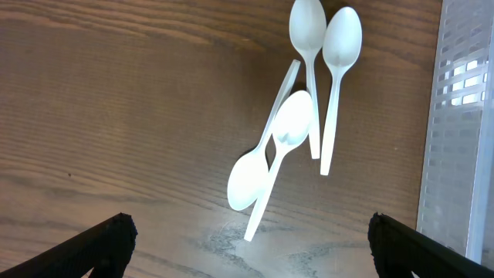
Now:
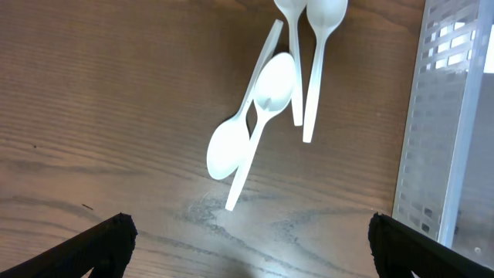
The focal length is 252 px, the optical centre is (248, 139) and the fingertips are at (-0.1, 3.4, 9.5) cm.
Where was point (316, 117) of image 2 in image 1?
[333, 151]
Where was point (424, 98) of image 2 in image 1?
[440, 134]
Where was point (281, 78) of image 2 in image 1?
[299, 113]
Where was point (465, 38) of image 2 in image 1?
[478, 79]
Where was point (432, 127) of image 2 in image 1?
[451, 165]
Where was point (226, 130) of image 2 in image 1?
[246, 162]
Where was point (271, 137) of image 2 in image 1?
[290, 169]
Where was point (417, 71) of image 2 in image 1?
[432, 107]
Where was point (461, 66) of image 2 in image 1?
[475, 106]
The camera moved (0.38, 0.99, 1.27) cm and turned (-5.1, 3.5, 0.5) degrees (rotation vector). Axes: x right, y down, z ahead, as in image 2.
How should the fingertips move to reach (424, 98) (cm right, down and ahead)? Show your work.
In image 1: (440, 134)
Lens distortion: small
Corrected for the turn = (440, 134) rotated by (5.1, -3.5, -0.5) degrees = (418, 111)
Parallax in y = 111 - 98 = 13 px
Pixels from centre = 111 - 139 = -28 px
Depth = (focal length * move down - pixels from centre * move ahead) / parallax = (252 * 0.99 - (-28) * 1.27) / 13 = (249.48 - (-35.56)) / 13 = 285.04 / 13 = 21.9 cm
Right of the camera: about 15.5 cm
Down from the camera: about -3.6 cm
From the fingertips = (right, down, depth) - fingertips = (15.5, -3.6, 21.9) - (-0.1, 3.4, 9.5) = (15.6, -7.0, 12.4) cm
Between the fingers? no
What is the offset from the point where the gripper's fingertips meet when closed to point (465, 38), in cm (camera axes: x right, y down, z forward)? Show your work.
In image 1: (478, 79)
Lens distortion: small
Corrected for the turn = (478, 79) rotated by (5.1, -3.5, -0.5) degrees = (456, 57)
Parallax in y = 57 - 38 = 19 px
Pixels from centre = 57 - 139 = -82 px
Depth = (focal length * move down - pixels from centre * move ahead) / parallax = (252 * 0.99 - (-82) * 1.27) / 19 = (249.48 - (-104.14)) / 19 = 353.62 / 19 = 18.6 cm
Right of the camera: about 16.3 cm
Down from the camera: about -7.6 cm
From the fingertips = (right, down, depth) - fingertips = (16.3, -7.6, 18.6) - (-0.1, 3.4, 9.5) = (16.4, -11.0, 9.1) cm
Between the fingers? no
